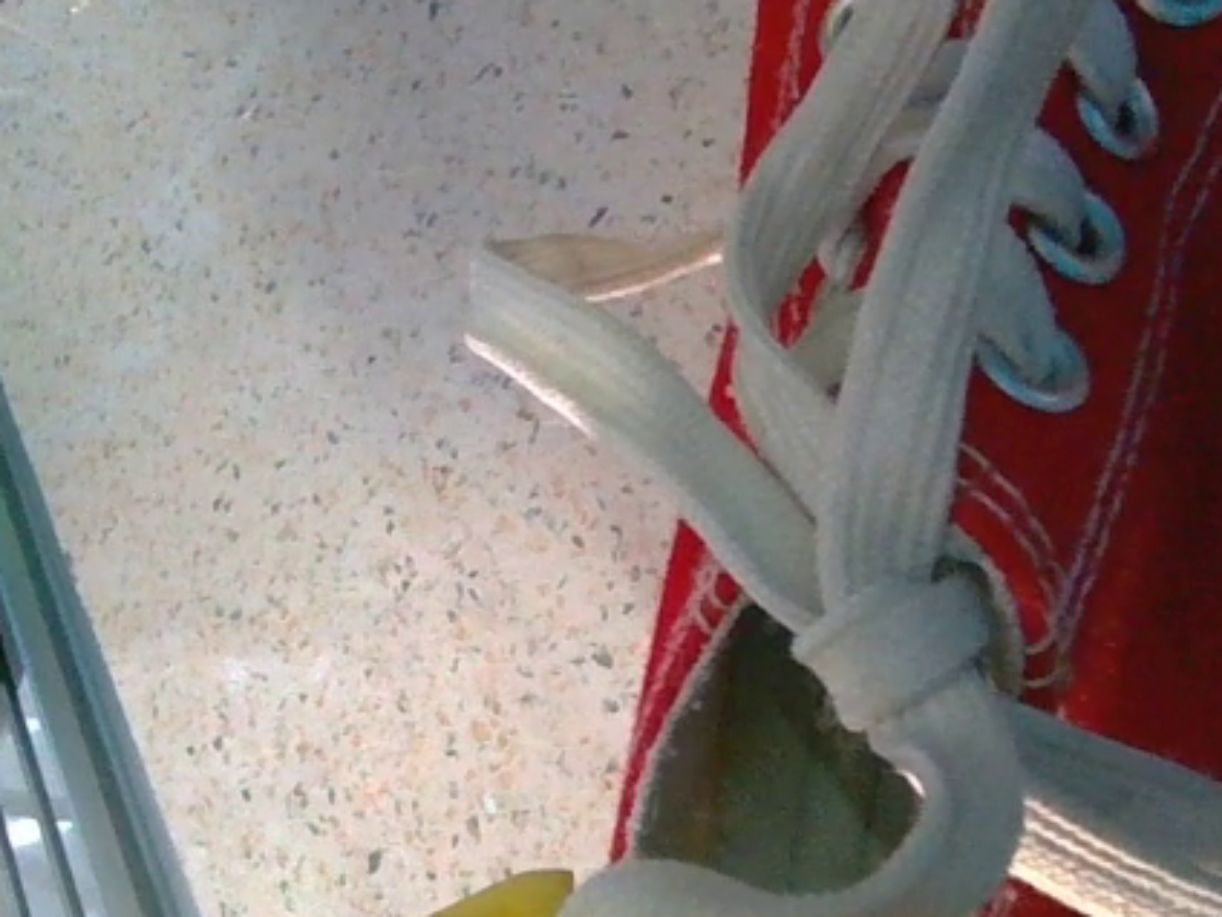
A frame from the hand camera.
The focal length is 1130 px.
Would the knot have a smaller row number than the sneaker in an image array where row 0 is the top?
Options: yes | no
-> no
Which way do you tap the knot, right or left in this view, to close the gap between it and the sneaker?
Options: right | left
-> right
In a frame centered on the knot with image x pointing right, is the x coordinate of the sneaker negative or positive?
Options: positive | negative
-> positive
